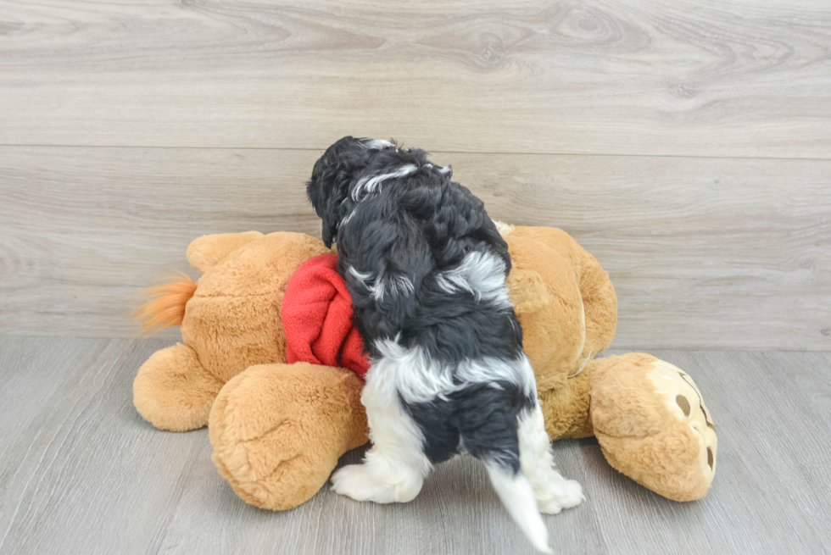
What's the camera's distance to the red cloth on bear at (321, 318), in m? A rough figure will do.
The depth is 0.68 m.
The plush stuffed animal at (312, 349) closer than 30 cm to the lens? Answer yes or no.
no
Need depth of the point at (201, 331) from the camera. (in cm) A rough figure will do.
72 cm from the camera.
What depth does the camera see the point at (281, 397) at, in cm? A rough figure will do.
I'd estimate 65 cm.
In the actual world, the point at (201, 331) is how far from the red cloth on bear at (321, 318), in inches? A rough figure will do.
About 5 in.
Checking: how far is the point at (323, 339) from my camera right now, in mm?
685 mm from the camera.
